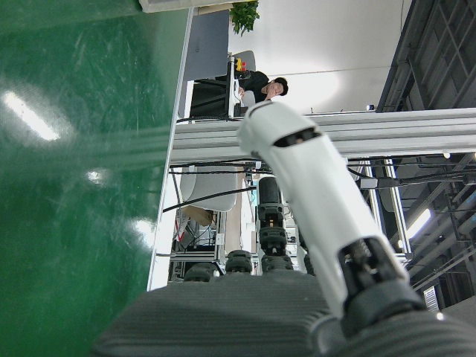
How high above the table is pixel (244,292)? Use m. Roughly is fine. 0.10 metres.
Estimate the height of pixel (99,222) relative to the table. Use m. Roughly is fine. 0.00 metres.
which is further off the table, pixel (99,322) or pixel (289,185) Pixel (289,185).
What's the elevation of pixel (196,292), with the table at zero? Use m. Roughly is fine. 0.08 metres.
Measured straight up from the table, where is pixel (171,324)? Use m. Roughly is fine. 0.08 metres.
